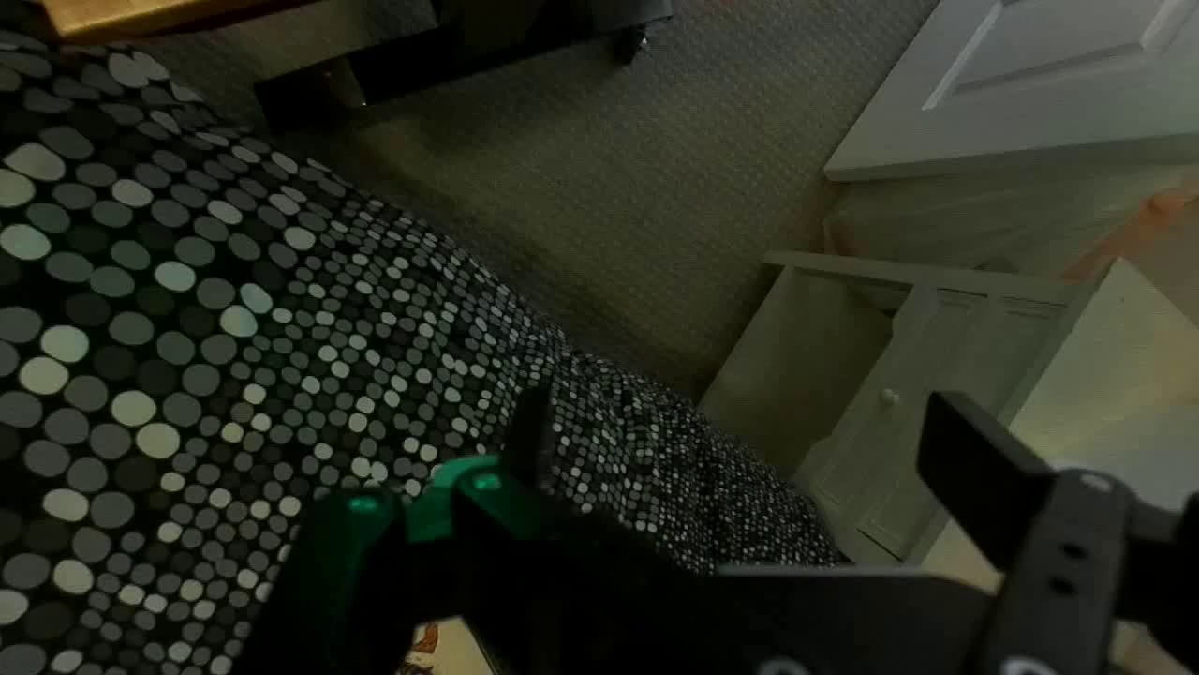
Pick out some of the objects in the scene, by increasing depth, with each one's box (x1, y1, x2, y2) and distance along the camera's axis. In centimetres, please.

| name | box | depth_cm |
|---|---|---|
| black polka dot bedding | [0, 25, 839, 675] | 45.1 |
| white panel door | [859, 296, 1063, 562] | 71.5 |
| white wooden cabinet | [768, 253, 1079, 564] | 74.9 |
| white panel door | [801, 288, 986, 564] | 76.9 |
| black furniture base | [255, 0, 674, 131] | 96.1 |
| white panel door | [825, 0, 1199, 180] | 98.8 |

